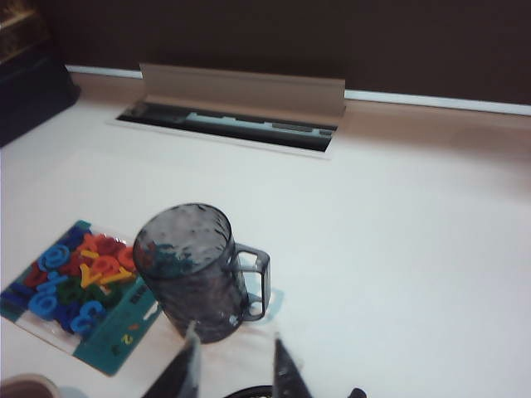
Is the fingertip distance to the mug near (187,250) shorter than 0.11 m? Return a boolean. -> False
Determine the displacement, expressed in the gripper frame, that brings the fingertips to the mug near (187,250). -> 0.071 m left, 0.138 m down and 0.203 m forward
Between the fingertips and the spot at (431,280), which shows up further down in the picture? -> The fingertips
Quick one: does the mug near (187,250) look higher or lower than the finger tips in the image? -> Higher
